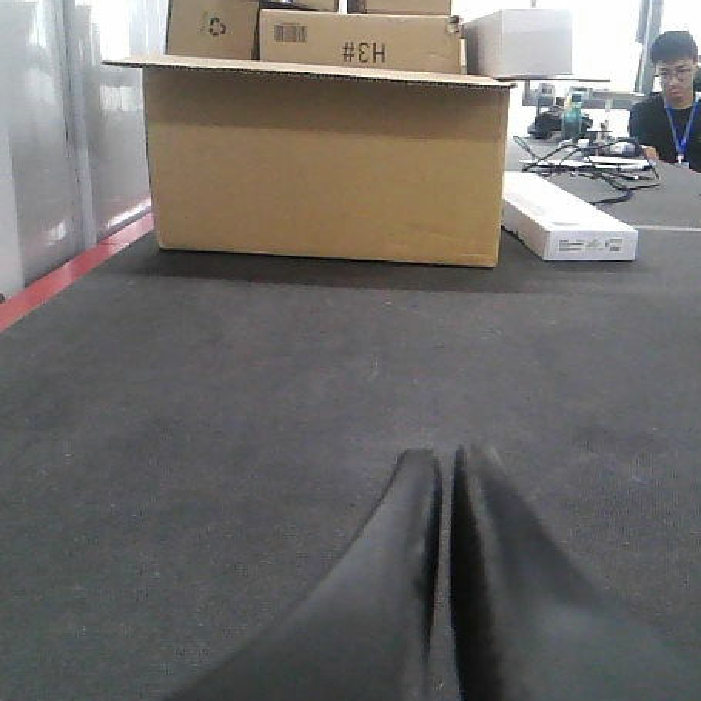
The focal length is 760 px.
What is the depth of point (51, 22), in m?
0.956
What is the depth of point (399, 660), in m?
0.064
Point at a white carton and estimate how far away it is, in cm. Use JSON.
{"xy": [569, 227], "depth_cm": 110.2}
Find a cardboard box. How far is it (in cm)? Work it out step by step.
Position in the image: (322, 164)
Edge pixels: (148, 151), (503, 172)
Span in pixels = sqrt((503 - 148)**2 + (172 - 151)**2) = 356 px
True span ~ 45.0 cm
Distance from the camera = focal length * true span / span in pixels = 760 * 45.0 / 356 = 96.1 cm
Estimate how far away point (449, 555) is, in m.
0.110
